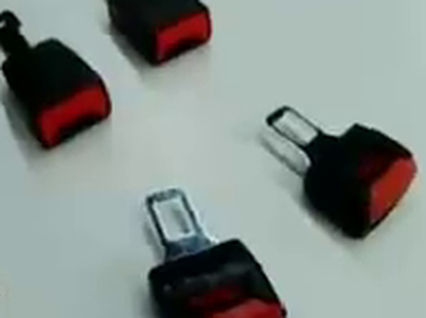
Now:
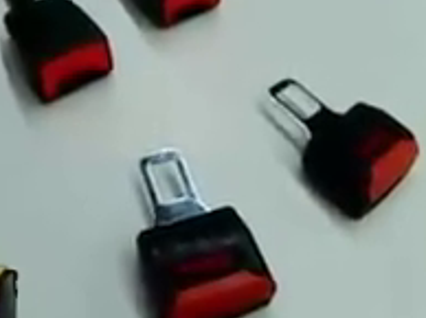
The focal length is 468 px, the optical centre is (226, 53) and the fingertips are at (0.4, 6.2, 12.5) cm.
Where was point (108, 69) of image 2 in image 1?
[106, 111]
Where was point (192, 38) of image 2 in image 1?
[186, 74]
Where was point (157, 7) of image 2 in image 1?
[149, 45]
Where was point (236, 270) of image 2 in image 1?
[246, 300]
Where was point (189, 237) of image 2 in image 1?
[199, 270]
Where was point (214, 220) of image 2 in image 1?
[221, 252]
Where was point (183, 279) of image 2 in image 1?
[196, 312]
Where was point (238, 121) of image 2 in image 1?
[237, 153]
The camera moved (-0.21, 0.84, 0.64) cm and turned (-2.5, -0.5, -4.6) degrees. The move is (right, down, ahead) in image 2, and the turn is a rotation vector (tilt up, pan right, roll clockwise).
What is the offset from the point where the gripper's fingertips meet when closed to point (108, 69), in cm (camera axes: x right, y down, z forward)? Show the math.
Match in image 1: (106, 111)
Lens distortion: too large to triangulate
Estimated depth ~ 27.4 cm
Right of the camera ~ -7.1 cm
Down from the camera ~ 0.9 cm
From the fingertips = (right, down, depth) - fingertips = (-7.1, 0.9, 27.4) - (0.4, 6.2, 12.5) = (-7.5, -5.3, 14.9) cm
Would the fingertips close on that exact spot? no
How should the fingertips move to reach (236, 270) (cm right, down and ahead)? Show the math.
Match in image 1: (246, 300)
Lens distortion: too large to triangulate
Estimated depth ~ 17.4 cm
Right of the camera ~ 0.4 cm
Down from the camera ~ 8.8 cm
From the fingertips = (right, down, depth) - fingertips = (0.4, 8.8, 17.4) - (0.4, 6.2, 12.5) = (0.0, 2.6, 4.9) cm
Would the fingertips close on that exact spot? no
